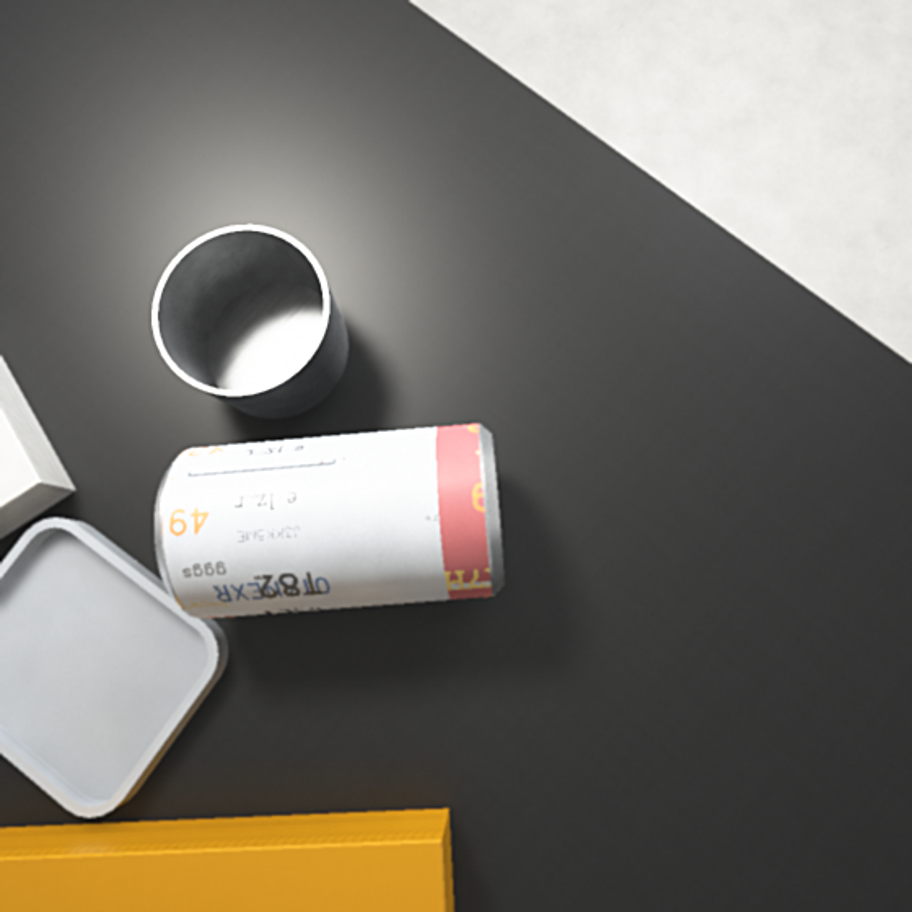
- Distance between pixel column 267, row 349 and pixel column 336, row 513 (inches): 4.5
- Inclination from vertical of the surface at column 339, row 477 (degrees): 69
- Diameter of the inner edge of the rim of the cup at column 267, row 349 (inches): 2.6
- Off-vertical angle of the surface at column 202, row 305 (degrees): 3
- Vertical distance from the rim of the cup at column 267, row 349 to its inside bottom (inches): 1.8
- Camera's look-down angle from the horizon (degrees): 79
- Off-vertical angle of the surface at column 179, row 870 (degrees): 90
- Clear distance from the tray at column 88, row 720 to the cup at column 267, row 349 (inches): 3.1
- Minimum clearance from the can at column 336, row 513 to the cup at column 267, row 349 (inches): 0.7
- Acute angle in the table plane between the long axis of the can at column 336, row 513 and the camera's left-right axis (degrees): 4
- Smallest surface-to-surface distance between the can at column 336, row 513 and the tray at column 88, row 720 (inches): 0.4
